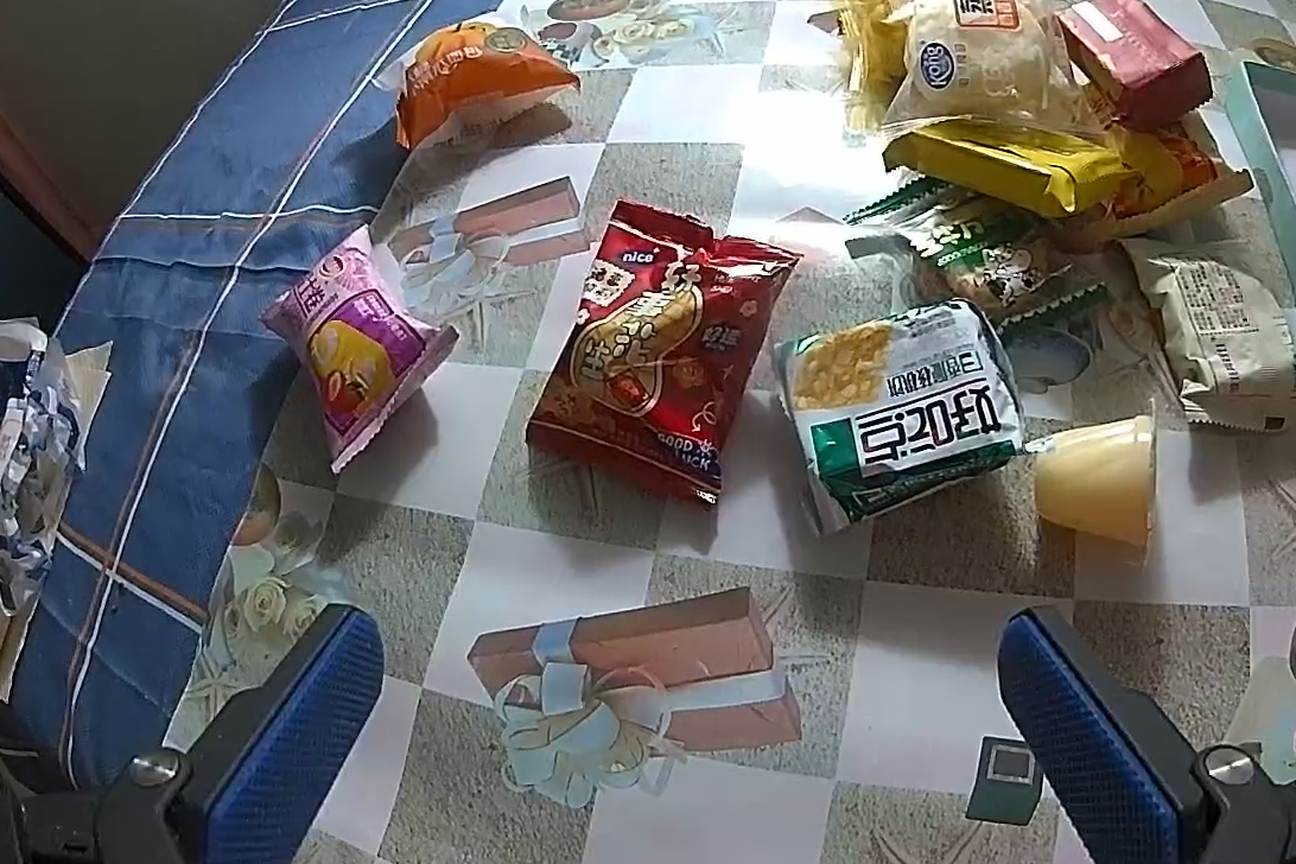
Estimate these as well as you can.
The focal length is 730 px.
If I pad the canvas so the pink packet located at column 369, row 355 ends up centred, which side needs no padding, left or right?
Right.
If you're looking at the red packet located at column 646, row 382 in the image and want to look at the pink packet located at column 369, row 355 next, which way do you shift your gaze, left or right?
Left.
